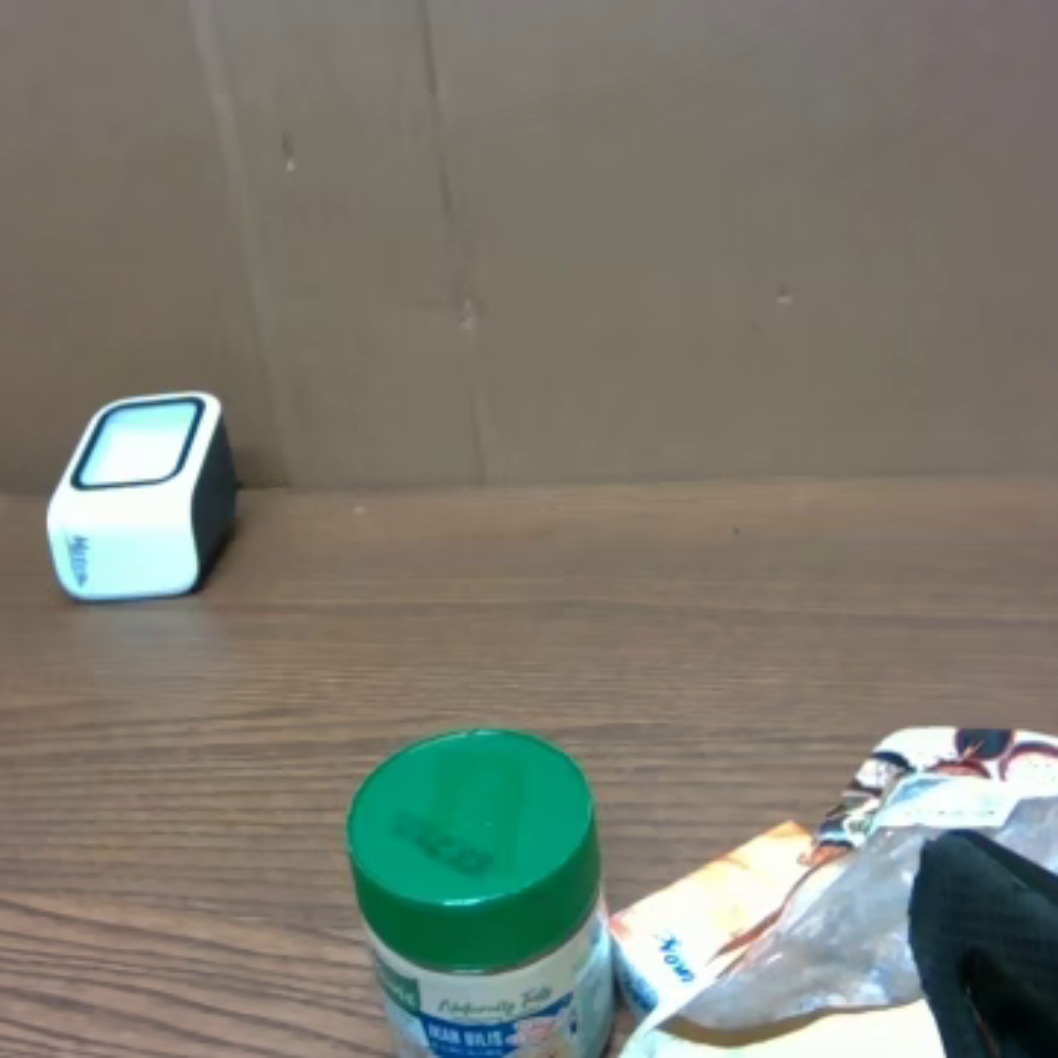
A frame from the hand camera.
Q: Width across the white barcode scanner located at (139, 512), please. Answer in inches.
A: Best guess: 4 inches.
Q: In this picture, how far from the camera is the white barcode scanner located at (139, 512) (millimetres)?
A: That's 550 millimetres.
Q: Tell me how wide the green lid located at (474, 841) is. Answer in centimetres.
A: My estimate is 6 centimetres.
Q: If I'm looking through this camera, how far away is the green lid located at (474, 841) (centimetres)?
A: 24 centimetres, roughly.
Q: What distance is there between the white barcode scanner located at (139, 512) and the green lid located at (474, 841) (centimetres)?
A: Around 37 centimetres.
